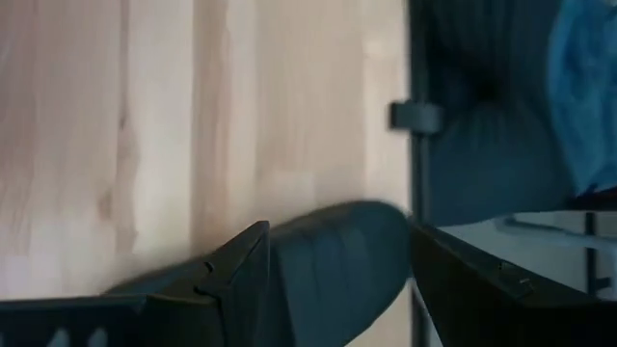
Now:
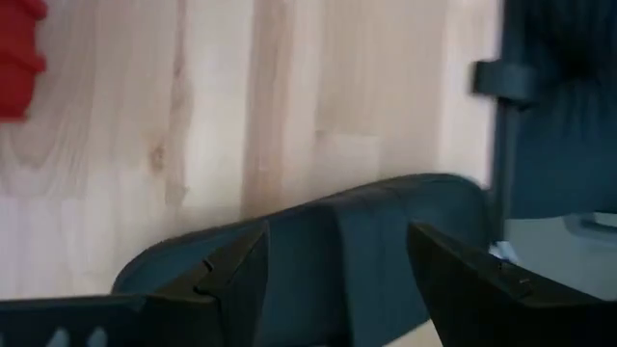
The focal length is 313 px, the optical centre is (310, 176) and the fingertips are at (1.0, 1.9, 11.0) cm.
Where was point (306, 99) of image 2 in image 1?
[245, 143]
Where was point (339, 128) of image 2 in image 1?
[277, 167]
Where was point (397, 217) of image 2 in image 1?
[331, 244]
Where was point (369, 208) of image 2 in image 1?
[307, 237]
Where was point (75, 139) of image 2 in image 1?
[17, 196]
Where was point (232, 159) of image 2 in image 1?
[180, 202]
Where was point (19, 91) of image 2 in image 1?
out of view
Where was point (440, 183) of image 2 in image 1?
[368, 210]
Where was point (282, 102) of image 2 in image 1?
[224, 147]
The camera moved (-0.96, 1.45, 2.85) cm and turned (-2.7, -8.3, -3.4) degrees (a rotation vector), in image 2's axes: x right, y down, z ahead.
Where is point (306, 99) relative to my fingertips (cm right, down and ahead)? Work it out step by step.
Same point in image 1: (245, 143)
Lens distortion: small
With the camera's turn undone = (245, 143) rotated by (2.7, 8.3, 3.4) degrees = (293, 126)
Disparity in y = 126 - 99 = 27 px
Pixels from centre = 126 - 176 = -50 px
Depth = (focal length × move down - pixels from centre × move ahead) / disparity = (313 × 1.45 - (-50) × 2.85) / 27 = (453.85 - (-142.5)) / 27 = 596.35 / 27 = 22.1 cm
Right of the camera = (x - centre x) × depth / focal length = (306 - 310) × 22.1 / 313 = -0.3 cm
Down from the camera = (y - centre y) × depth / focal length = (99 - 176) × 22.1 / 313 = -5.4 cm
Offset = (right, down, depth) - fingertips = (-0.3, -5.4, 22.1) - (1.0, 1.9, 11.0) = (-1.3, -7.3, 11.1) cm
Between the fingers? no
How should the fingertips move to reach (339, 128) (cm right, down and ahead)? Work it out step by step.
Same point in image 1: (277, 167)
Lens distortion: small
With the camera's turn undone = (277, 167) rotated by (2.7, 8.3, 3.4) degrees = (323, 152)
Disparity in y = 152 - 128 = 24 px
Pixels from centre = 152 - 176 = -24 px
Depth = (focal length × move down - pixels from centre × move ahead) / disparity = (313 × 1.45 - (-24) × 2.85) / 24 = (453.85 - (-68.4)) / 24 = 522.25 / 24 = 21.8 cm
Right of the camera = (x - centre x) × depth / focal length = (339 - 310) × 21.8 / 313 = 2.0 cm
Down from the camera = (y - centre y) × depth / focal length = (128 - 176) × 21.8 / 313 = -3.3 cm
Offset = (right, down, depth) - fingertips = (2.0, -3.3, 21.8) - (1.0, 1.9, 11.0) = (1.0, -5.2, 10.8) cm
Between the fingers? no
